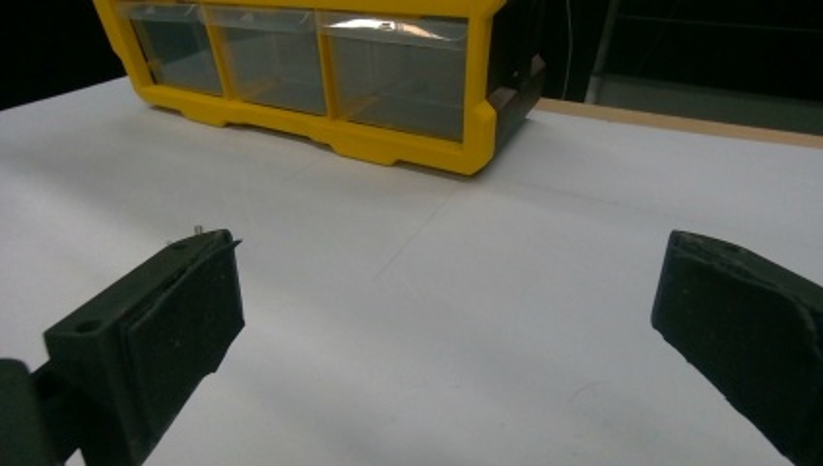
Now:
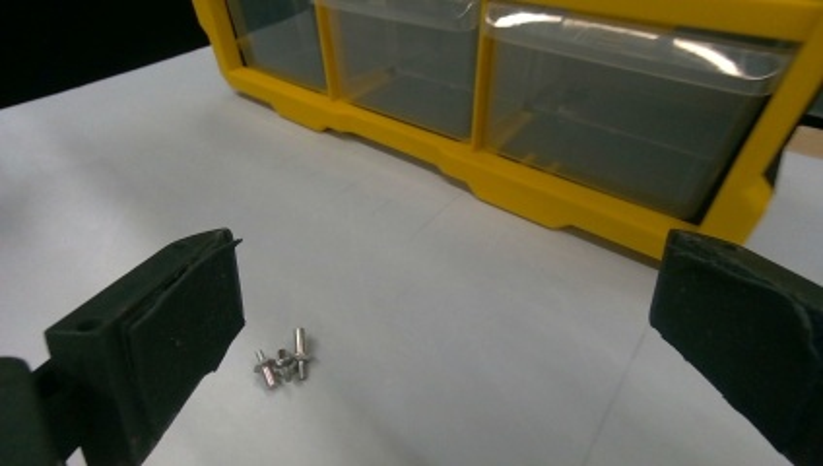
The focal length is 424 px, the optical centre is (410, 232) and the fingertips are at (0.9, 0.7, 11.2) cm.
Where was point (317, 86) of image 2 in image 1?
[216, 91]
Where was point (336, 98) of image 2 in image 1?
[232, 98]
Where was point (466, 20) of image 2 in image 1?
[306, 24]
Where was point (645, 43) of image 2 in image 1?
[408, 28]
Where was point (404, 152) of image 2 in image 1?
[285, 131]
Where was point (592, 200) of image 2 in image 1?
[409, 139]
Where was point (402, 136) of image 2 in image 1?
[281, 118]
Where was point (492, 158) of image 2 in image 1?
[344, 123]
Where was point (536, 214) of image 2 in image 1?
[377, 157]
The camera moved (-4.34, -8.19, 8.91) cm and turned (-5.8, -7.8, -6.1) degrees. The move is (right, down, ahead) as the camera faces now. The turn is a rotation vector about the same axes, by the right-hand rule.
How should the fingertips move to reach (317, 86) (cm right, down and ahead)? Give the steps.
In image 1: (216, 91)
Lens distortion: small
With the camera's turn undone = (216, 91) rotated by (5.8, 7.8, 6.1) degrees = (294, 33)
Parallax in y = 33 - 86 = -53 px
Pixels from centre = 33 - 232 = -199 px
Depth = (focal length * move down - pixels from centre * move ahead) / parallax = (424 * (-8.19) - (-199) * 8.91) / (-53) = (-3472.56 - (-1773.09)) / (-53) = -1699.47 / (-53) = 32.1 cm
Right of the camera = (x - centre x) * depth / focal length = (317 - 410) * 32.1 / 424 = -7.0 cm
Down from the camera = (y - centre y) * depth / focal length = (86 - 232) * 32.1 / 424 = -11.1 cm
Offset = (right, down, depth) - fingertips = (-7.0, -11.1, 32.1) - (0.9, 0.7, 11.2) = (-7.9, -11.8, 20.9) cm
Between the fingers? no
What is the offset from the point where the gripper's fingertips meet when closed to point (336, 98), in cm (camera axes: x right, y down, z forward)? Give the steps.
In image 1: (232, 98)
Lens distortion: small
With the camera's turn undone = (232, 98) rotated by (5.8, 7.8, 6.1) degrees = (308, 41)
Parallax in y = 41 - 98 = -57 px
Pixels from centre = 41 - 232 = -191 px
Depth = (focal length * move down - pixels from centre * move ahead) / parallax = (424 * (-8.19) - (-191) * 8.91) / (-57) = (-3472.56 - (-1701.81)) / (-57) = -1770.75 / (-57) = 31.1 cm
Right of the camera = (x - centre x) * depth / focal length = (336 - 410) * 31.1 / 424 = -5.4 cm
Down from the camera = (y - centre y) * depth / focal length = (98 - 232) * 31.1 / 424 = -9.8 cm
Offset = (right, down, depth) - fingertips = (-5.4, -9.8, 31.1) - (0.9, 0.7, 11.2) = (-6.3, -10.5, 19.9) cm
Between the fingers? no
